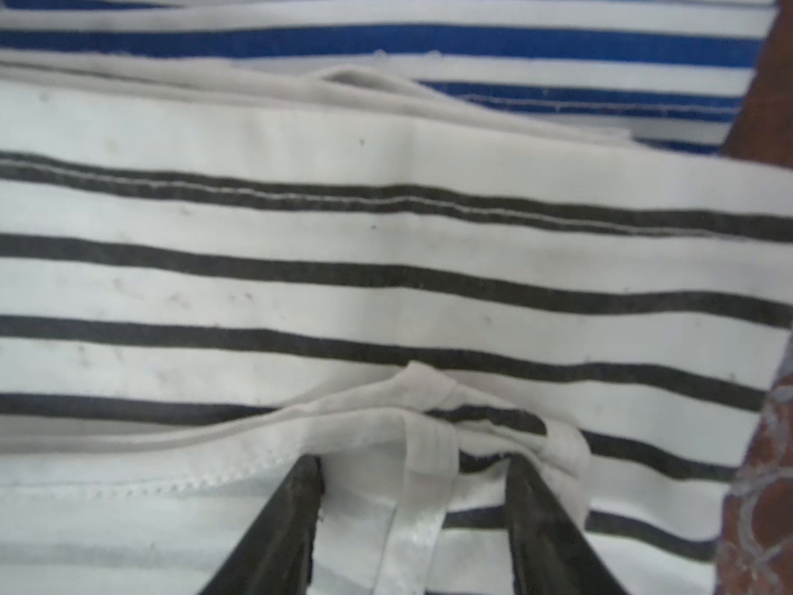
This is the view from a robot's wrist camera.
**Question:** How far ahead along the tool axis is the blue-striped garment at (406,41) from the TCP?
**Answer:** roughly 2.3 cm

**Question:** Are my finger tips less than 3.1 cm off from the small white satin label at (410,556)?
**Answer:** yes

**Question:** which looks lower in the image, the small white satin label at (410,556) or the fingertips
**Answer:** the small white satin label at (410,556)

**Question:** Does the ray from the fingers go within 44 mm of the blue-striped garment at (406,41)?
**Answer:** no

